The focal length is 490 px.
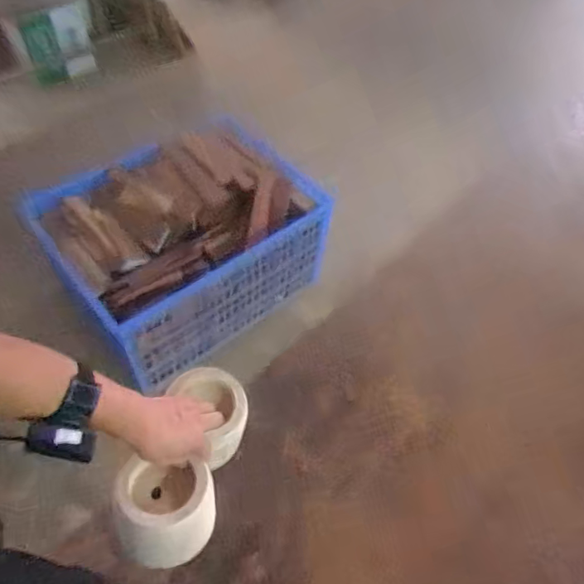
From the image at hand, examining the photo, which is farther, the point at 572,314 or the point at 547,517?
the point at 572,314

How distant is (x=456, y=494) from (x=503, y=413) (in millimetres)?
274

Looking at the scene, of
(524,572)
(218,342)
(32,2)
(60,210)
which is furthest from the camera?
(32,2)

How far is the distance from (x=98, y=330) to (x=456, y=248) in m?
1.27

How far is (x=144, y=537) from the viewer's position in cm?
61.4

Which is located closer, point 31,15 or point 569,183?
point 31,15

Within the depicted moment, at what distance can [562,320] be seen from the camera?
5.246 ft

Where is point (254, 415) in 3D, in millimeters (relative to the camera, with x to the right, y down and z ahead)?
(-118, 389, 1552)

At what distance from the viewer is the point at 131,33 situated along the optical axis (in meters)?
2.49

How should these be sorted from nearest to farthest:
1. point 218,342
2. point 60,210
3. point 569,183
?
point 60,210, point 218,342, point 569,183

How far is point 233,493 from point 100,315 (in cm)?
62.0

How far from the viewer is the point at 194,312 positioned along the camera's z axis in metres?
1.43

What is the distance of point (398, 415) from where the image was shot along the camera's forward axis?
1532 millimetres

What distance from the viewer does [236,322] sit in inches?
62.58

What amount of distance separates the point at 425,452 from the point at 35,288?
120.9 cm

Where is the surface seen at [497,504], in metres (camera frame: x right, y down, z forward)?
(0.574, 0.595, 1.379)

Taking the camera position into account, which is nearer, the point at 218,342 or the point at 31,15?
the point at 218,342

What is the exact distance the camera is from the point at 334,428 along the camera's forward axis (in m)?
1.52

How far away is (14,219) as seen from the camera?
1409 mm

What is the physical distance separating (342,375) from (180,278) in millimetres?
623

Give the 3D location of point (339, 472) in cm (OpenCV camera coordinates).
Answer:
(14.0, 53.6, 146.2)

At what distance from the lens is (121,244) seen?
1.44m

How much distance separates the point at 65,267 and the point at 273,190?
0.67m
